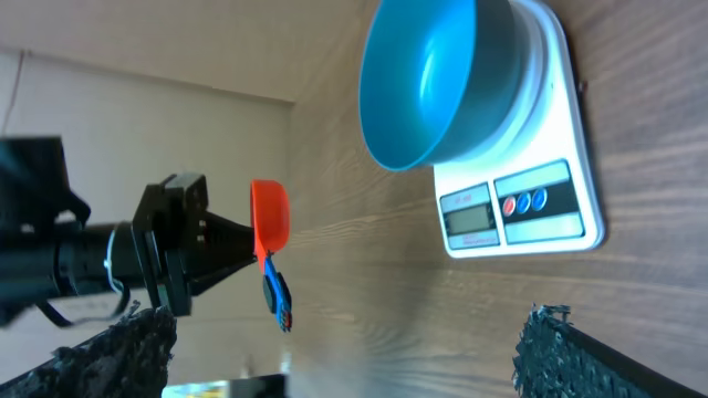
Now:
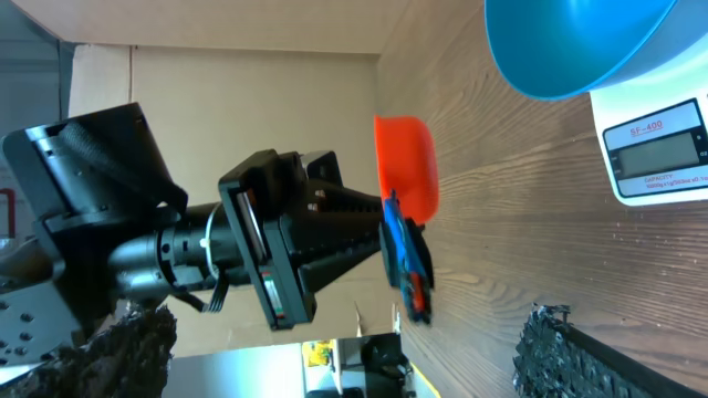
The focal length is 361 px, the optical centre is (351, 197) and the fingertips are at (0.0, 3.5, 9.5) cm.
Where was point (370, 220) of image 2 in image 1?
[240, 249]
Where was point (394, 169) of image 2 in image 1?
[263, 222]
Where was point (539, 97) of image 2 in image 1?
[387, 167]
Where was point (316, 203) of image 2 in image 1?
[203, 234]
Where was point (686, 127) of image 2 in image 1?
[483, 202]
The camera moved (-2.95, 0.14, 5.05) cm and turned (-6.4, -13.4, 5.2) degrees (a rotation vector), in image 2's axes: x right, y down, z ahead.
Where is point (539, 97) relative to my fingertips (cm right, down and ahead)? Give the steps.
Same point in image 1: (387, 167)
Lens distortion: small
Without the rotation = (387, 167) rotated by (6.4, 13.4, -5.2) degrees = (472, 116)
Parallax in x = 472 − 539 = -67 px
Pixels from centre = 472 − 351 = 121 px
Depth = (focal length × move right − pixels from centre × move ahead) / parallax = (361 × (-2.95) − 121 × 5.05) / (-67) = (-1064.95 − 611.05) / (-67) = -1676 / (-67) = 25.0 cm
Right of the camera = (x − centre x) × depth / focal length = (539 − 351) × 25.0 / 361 = 13.0 cm
Down from the camera = (y − centre y) × depth / focal length = (97 − 197) × 25.0 / 361 = -6.9 cm
Offset = (right, down, depth) − fingertips = (13.0, -6.9, 25.0) − (0.0, 3.5, 9.5) = (13.0, -10.4, 15.5) cm
Between the fingers? no
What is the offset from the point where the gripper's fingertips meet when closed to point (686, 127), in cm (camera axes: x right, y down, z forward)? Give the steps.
Same point in image 1: (483, 202)
Lens distortion: small
Without the rotation = (483, 202) rotated by (6.4, 13.4, -5.2) degrees = (589, 142)
Parallax in x = 589 − 686 = -97 px
Pixels from centre = 589 − 351 = 238 px
Depth = (focal length × move right − pixels from centre × move ahead) / parallax = (361 × (-2.95) − 238 × 5.05) / (-97) = (-1064.95 − 1201.9) / (-97) = -2266.85 / (-97) = 23.4 cm
Right of the camera ≈ 22.0 cm
Down from the camera ≈ -4.5 cm
Offset = (right, down, depth) − fingertips = (22.0, -4.5, 23.4) − (0.0, 3.5, 9.5) = (22.0, -8.0, 13.9) cm
Between the fingers? no
